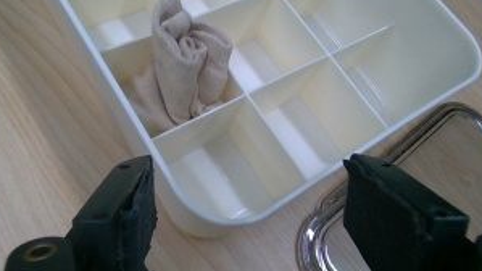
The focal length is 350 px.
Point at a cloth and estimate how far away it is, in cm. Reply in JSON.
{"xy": [179, 86], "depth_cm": 18.8}
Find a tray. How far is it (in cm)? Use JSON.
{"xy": [455, 154], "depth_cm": 26.4}
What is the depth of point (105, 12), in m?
0.24
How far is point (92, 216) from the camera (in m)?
0.07
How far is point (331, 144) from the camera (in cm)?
24.4
